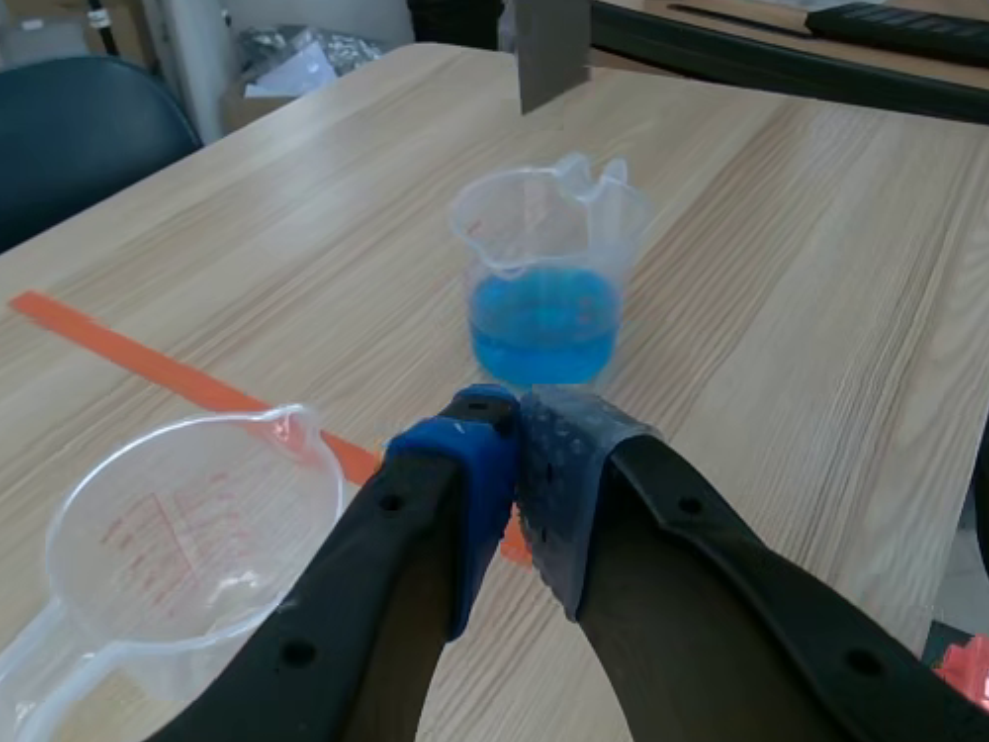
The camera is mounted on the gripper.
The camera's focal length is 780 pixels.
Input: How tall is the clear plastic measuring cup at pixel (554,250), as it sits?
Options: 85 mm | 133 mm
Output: 85 mm
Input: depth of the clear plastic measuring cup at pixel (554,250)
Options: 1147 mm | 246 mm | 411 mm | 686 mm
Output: 411 mm
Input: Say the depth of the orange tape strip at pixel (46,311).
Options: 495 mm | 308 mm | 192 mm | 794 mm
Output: 495 mm
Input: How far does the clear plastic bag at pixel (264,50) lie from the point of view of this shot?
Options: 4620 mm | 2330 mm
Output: 2330 mm
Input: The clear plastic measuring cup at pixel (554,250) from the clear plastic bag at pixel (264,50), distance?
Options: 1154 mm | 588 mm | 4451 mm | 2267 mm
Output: 2267 mm
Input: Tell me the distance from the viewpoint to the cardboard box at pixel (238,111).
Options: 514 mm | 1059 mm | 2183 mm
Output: 2183 mm
